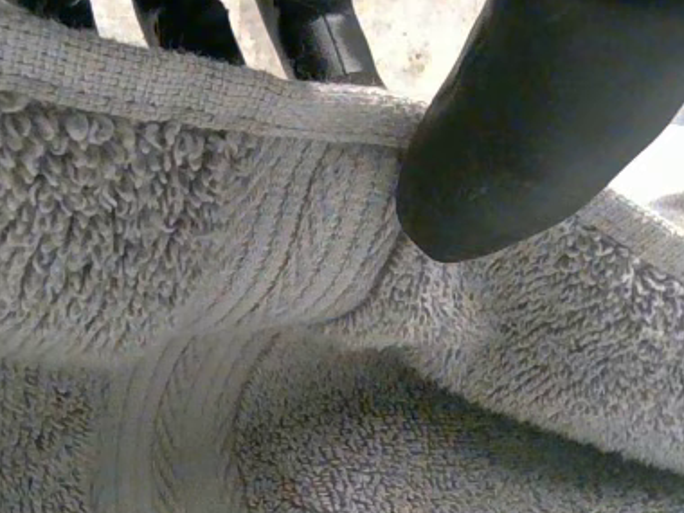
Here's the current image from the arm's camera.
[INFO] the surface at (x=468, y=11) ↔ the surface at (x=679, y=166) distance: 263 millimeters
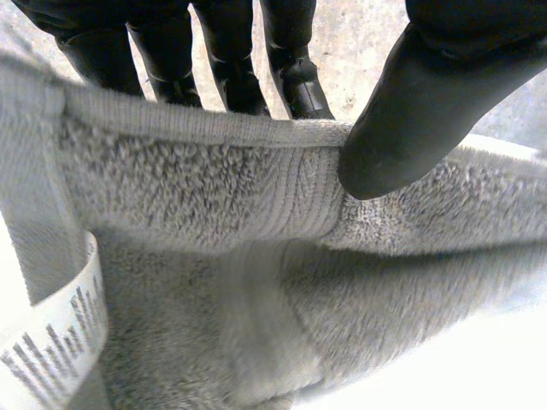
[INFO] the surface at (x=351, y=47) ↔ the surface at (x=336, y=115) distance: 141 millimeters
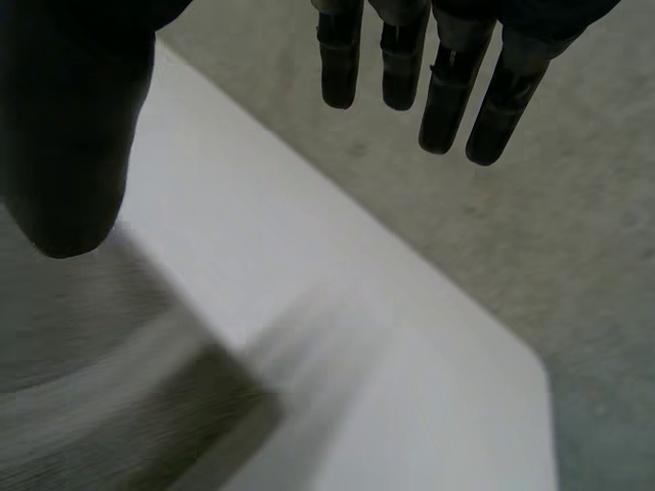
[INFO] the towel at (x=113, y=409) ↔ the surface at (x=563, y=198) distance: 578 millimeters
